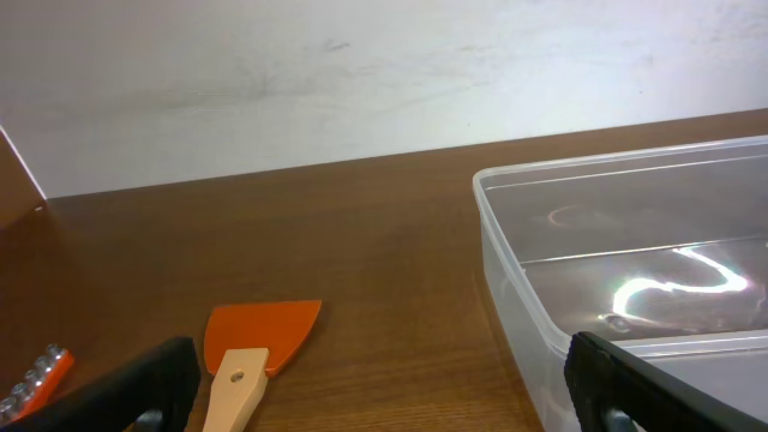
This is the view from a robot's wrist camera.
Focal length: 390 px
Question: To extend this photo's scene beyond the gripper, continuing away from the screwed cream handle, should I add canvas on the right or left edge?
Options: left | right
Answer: right

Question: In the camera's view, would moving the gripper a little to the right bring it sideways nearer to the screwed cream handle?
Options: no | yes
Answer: no

